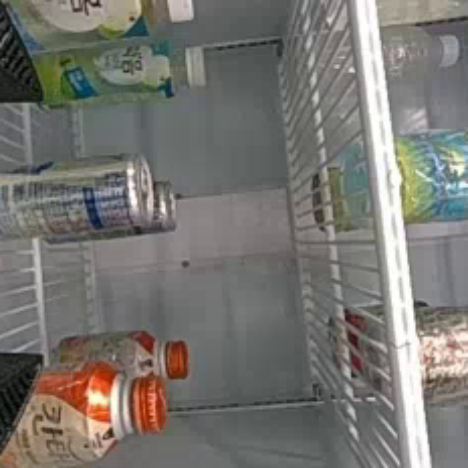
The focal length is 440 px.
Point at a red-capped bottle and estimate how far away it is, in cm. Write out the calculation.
Pixel: (142, 356)
Edges: (57, 348), (188, 357)
Size in the image = √((188 - 57)² + (357 - 348)²) = 131 px
True size ≈ 13.1 cm
Distance from the camera = focal length × true size / size in the image = 440 × 13.1 / 131 = 44.0 cm
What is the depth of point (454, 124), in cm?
57.6
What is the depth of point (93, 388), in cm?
29.2
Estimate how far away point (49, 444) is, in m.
0.282
